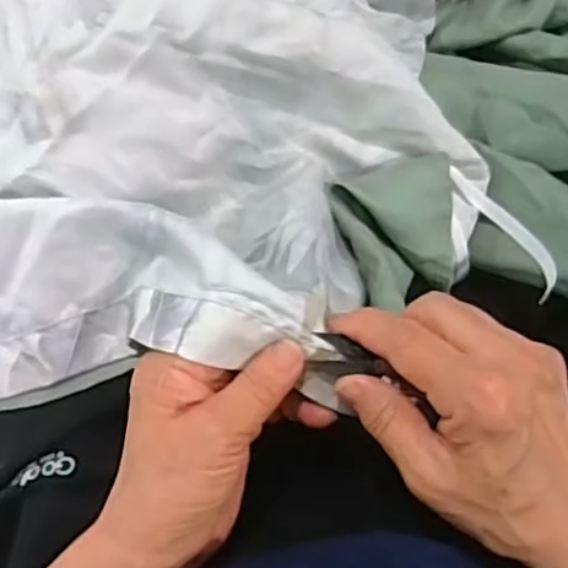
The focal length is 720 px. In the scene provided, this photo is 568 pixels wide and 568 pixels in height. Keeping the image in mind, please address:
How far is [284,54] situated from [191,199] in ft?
0.317

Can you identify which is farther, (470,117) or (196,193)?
(470,117)

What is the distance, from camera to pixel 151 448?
31.1 cm

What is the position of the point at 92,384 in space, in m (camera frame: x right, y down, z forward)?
(-0.101, 0.053, 0.388)

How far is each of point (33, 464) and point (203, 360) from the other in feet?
0.434

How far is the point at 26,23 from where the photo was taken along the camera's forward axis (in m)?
0.376

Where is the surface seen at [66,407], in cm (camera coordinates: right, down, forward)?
(-11.5, 6.6, 39.2)

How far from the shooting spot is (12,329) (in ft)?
1.286

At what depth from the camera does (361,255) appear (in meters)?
0.406

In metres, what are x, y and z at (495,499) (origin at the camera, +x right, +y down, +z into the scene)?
(0.086, 0.087, 0.291)

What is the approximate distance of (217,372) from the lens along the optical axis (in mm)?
333

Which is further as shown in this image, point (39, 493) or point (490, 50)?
point (490, 50)

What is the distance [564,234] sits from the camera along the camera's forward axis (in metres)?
0.422

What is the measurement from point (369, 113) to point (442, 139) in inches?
2.08

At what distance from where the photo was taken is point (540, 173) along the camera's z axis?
1.448ft

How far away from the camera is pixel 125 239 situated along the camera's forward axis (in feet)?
1.211

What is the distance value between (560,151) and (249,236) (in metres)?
0.204

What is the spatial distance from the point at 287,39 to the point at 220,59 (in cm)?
3.9

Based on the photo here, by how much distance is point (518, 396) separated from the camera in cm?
28.8

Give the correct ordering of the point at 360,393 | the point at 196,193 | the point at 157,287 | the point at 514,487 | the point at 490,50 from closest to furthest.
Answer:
the point at 514,487
the point at 360,393
the point at 157,287
the point at 196,193
the point at 490,50

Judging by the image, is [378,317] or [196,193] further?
[196,193]

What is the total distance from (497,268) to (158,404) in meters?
0.238

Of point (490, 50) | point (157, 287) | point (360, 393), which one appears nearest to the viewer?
point (360, 393)
